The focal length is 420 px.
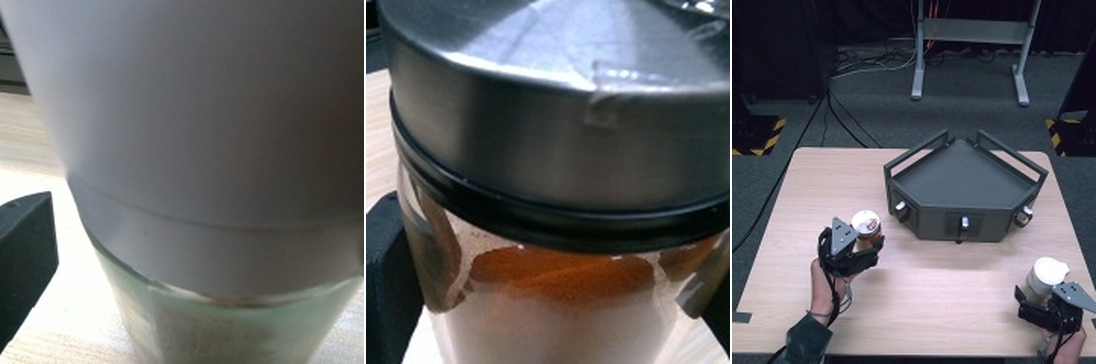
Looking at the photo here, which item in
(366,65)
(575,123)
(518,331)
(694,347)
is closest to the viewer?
(575,123)

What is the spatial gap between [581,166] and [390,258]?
43mm

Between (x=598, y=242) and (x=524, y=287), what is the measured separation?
14 millimetres

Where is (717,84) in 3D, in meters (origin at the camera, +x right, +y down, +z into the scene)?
(0.018, -0.010, 0.046)

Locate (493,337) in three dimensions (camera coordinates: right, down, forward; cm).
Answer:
(-0.9, 2.6, 7.0)

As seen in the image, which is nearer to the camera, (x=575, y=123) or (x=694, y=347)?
(x=575, y=123)

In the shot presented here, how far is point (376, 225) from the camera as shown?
8.0cm

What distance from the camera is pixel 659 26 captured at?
53mm

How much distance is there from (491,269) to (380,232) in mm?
29

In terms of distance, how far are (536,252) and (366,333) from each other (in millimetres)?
37

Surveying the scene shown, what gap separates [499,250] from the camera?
57 mm

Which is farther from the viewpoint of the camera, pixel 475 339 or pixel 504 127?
pixel 475 339

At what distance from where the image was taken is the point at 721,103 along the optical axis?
46mm

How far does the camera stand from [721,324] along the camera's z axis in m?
0.089

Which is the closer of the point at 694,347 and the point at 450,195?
the point at 450,195

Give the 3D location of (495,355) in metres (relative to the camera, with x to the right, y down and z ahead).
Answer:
(-0.009, 0.031, 0.074)

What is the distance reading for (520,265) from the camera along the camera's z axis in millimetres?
58

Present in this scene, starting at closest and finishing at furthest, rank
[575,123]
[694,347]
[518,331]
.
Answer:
[575,123]
[518,331]
[694,347]

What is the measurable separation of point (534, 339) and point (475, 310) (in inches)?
0.41

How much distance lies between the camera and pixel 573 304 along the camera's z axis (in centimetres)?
6.1

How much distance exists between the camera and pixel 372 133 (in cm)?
36.1

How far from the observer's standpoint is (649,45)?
1.97 inches
